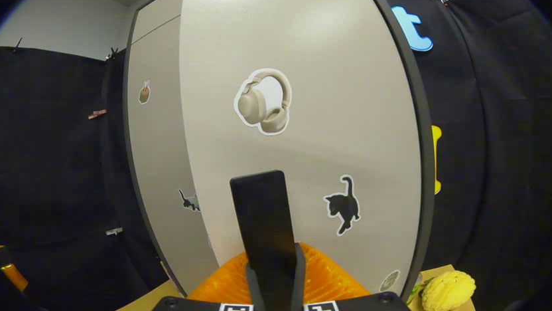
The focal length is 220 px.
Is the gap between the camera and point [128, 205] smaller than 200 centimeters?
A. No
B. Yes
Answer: B
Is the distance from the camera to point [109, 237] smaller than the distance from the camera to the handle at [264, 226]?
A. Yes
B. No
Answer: B
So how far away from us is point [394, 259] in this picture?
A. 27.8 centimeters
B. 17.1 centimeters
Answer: B
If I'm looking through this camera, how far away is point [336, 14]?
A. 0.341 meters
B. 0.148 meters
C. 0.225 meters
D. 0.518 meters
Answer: B
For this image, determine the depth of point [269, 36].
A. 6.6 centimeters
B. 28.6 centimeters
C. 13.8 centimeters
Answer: C
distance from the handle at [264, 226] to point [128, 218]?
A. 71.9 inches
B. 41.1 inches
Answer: B
